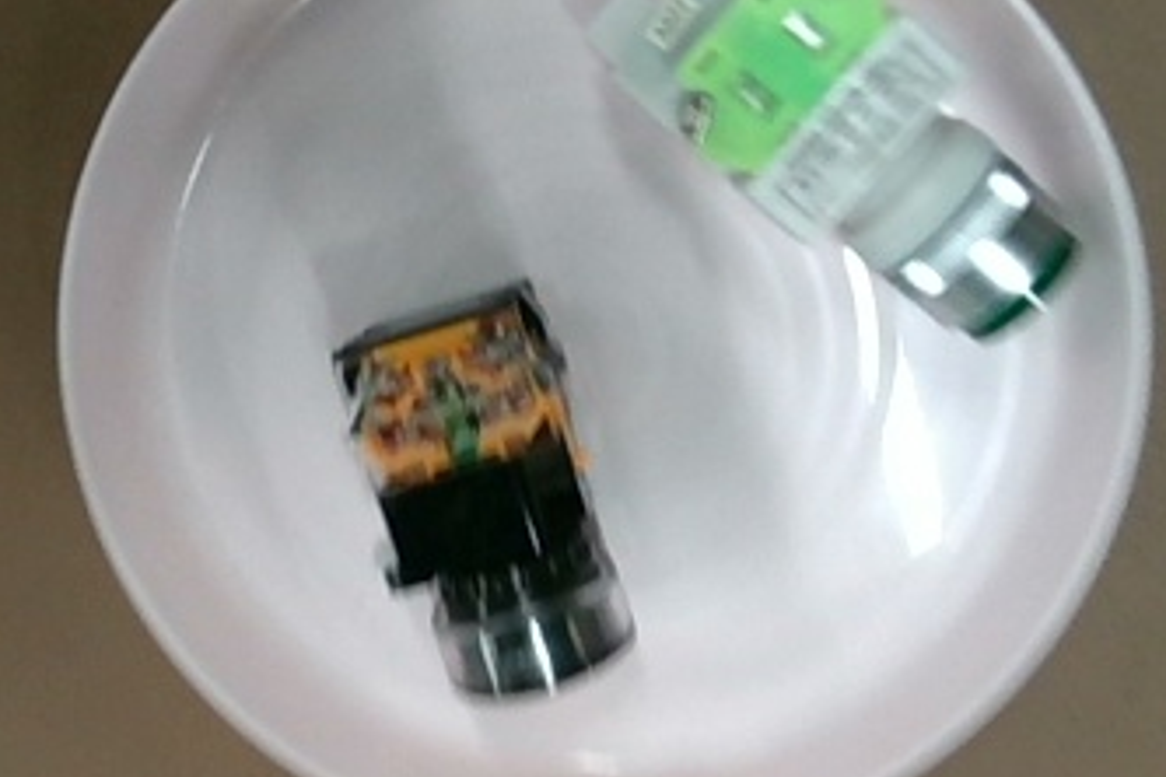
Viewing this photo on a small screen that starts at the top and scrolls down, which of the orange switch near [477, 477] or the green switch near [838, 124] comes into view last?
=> the orange switch
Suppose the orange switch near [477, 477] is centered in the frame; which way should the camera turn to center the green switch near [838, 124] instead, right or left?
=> right
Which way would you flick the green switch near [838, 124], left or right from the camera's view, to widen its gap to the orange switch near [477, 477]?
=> right
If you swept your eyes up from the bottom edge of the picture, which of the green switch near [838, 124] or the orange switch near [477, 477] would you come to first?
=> the orange switch
